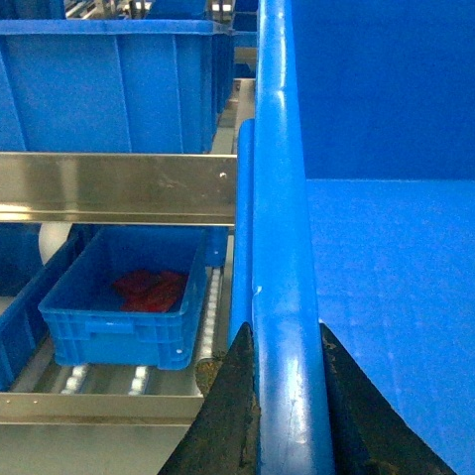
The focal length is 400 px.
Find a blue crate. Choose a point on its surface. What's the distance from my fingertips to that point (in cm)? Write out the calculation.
Where the fingertips would meet: at (284, 337), depth ~ 10.0 cm
Blue crate: at (91, 332), depth ~ 82.5 cm
Ahead = object depth - fingertip depth = 82.5 - 10.0 = 72.5 cm
Right of the fingertips ~ -33.5 cm
Down from the fingertips ~ 15.5 cm
Distance = sqrt(ahead**2 + right**2 + down**2) = sqrt(72.5**2 + (-33.5)**2 + 15.5**2) = 81.4 cm
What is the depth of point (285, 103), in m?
0.142
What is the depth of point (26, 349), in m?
0.859
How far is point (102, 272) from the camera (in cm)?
102.8
